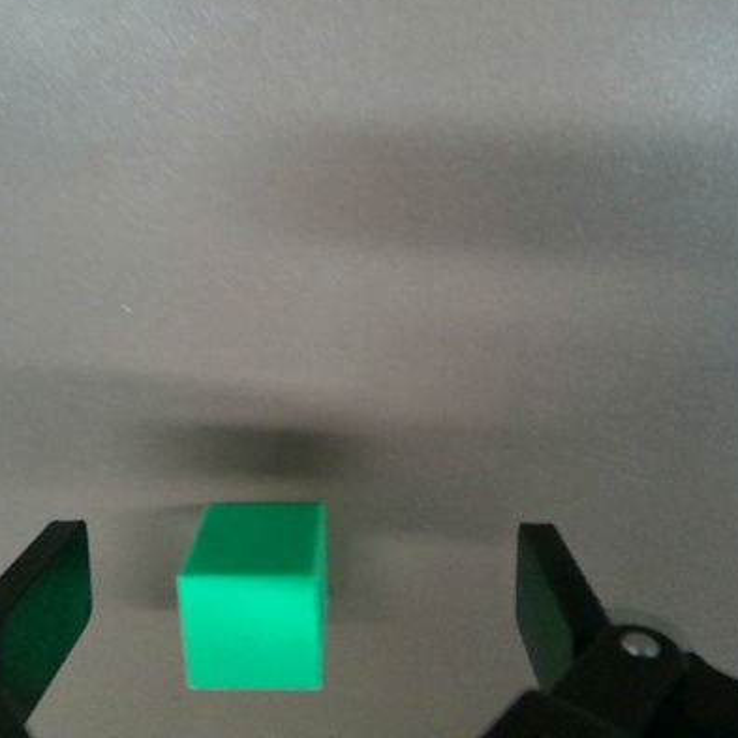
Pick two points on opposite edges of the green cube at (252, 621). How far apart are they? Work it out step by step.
True size ≈ 4.8 cm
Edges: (252, 504), (252, 690)
Apparent size = 690 − 504 = 186 px
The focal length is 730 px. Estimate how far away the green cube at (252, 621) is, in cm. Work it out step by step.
Depth = focal length × true size / apparent size = 730 × 4.8 / 186 = 18.8 cm
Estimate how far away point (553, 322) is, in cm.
19.9
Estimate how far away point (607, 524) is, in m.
0.214
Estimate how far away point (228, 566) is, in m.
0.183
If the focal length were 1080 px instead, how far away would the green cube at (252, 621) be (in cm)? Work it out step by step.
Depth = focal length × true size / apparent size = 1080 × 4.8 / 186 = 27.9 cm
